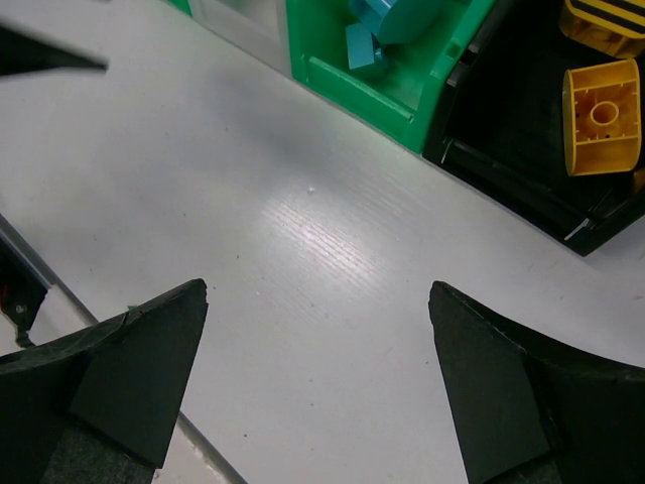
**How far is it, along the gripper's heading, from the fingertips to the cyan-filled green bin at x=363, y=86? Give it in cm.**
Looks like 17.4 centimeters.

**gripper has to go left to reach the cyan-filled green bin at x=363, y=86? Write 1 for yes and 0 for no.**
0

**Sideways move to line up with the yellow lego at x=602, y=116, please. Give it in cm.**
Looks like 15.9 centimeters to the right.

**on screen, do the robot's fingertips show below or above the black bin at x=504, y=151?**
The robot's fingertips appear below the black bin at x=504, y=151 in the image.

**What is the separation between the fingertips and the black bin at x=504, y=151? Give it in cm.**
I estimate 19.6 centimeters.

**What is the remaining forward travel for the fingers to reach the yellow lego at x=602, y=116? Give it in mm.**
Looks like 116 millimeters.

